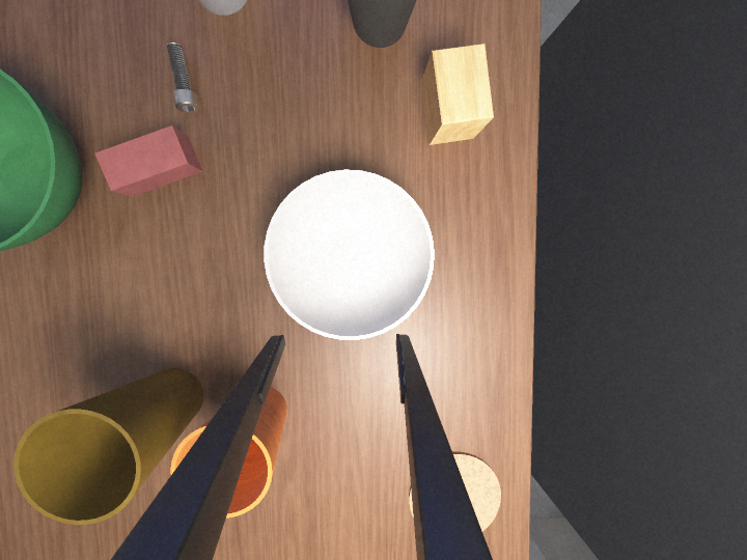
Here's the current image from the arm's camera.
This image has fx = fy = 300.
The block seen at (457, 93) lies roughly 21 cm from the fingertips.
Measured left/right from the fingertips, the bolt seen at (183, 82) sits 15 cm left.
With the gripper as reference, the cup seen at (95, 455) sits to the left.
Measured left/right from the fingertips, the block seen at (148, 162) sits 17 cm left.
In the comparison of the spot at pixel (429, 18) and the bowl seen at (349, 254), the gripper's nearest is the bowl seen at (349, 254).
